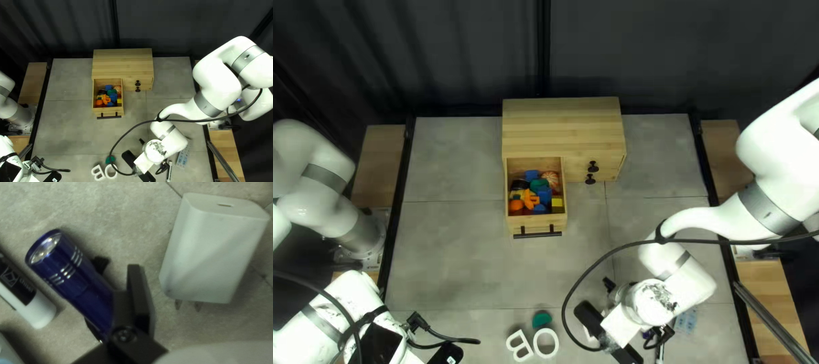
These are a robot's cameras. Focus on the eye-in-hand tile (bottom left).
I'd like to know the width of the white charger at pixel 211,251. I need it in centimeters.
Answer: 4.1 centimeters.
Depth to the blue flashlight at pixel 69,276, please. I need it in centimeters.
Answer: 16.4 centimeters.
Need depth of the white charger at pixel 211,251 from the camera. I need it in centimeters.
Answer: 15.8 centimeters.
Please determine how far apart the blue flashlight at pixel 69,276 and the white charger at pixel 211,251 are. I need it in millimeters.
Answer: 71 millimeters.
